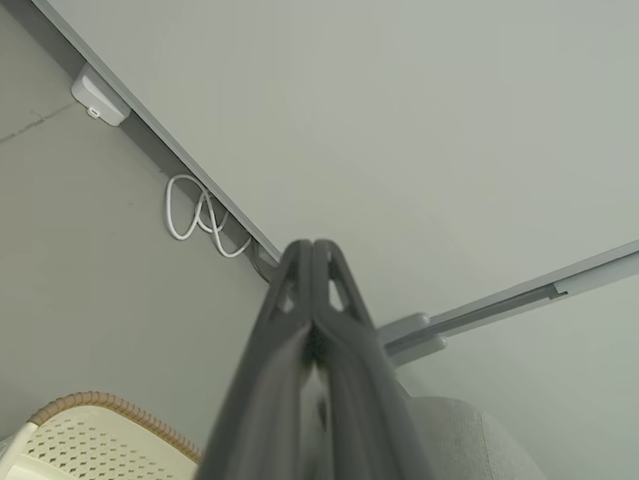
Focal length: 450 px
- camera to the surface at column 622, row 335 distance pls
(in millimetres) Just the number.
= 884
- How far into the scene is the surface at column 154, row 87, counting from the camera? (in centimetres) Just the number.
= 70.6
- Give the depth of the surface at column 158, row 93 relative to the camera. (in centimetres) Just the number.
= 71.3
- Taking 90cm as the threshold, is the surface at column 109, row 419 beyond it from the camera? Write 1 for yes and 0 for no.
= 0
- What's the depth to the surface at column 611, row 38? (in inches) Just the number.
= 22.7
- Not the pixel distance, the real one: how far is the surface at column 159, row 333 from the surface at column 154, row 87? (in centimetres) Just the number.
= 38.9
